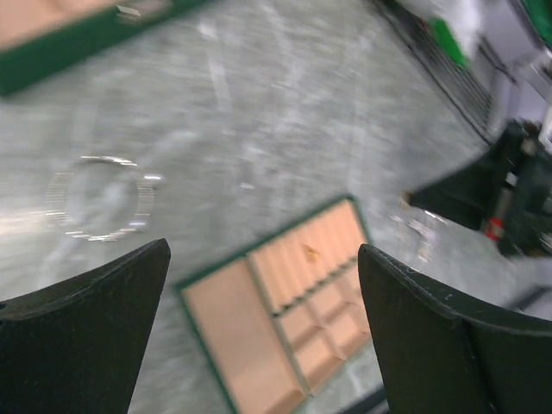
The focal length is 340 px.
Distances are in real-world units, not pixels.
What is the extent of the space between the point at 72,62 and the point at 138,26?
0.204 feet

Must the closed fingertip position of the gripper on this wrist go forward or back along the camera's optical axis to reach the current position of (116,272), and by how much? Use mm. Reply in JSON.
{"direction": "back", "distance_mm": 46}

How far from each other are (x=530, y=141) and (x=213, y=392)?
13.39 inches

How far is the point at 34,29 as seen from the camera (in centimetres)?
25.5

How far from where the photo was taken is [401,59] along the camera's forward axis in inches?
19.69

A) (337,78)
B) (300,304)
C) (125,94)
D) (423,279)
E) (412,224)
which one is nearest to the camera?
(423,279)

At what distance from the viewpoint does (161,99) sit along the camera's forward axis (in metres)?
0.30

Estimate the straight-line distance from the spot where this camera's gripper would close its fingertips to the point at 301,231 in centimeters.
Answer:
19.5

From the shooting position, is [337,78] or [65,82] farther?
[337,78]

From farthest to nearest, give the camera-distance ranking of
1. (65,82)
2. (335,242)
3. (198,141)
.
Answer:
(335,242), (198,141), (65,82)

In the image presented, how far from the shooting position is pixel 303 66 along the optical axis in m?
0.40

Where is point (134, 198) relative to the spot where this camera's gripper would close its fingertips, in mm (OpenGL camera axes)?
(-111, 26, -130)

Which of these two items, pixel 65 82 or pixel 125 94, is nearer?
pixel 65 82

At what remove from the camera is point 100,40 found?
0.853ft

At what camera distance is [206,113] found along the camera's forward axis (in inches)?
12.75

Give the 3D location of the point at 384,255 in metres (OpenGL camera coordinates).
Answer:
(0.040, -0.017, -0.123)

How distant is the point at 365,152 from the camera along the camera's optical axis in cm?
43.3

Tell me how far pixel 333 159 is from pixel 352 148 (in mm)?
37

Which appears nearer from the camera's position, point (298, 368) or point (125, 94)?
point (125, 94)

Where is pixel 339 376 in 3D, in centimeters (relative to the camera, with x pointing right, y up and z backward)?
(7.1, -18.3, -36.7)

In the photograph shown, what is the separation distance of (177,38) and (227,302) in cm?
25.2

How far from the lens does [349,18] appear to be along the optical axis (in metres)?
0.45

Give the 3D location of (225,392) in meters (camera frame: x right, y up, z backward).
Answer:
(-0.043, -0.160, -0.292)

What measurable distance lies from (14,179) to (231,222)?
17.1cm

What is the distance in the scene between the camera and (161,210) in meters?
0.29

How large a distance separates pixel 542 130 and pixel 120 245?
1.167 feet

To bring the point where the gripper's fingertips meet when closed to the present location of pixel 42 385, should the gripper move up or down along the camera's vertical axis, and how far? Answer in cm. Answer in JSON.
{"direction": "down", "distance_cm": 2.0}
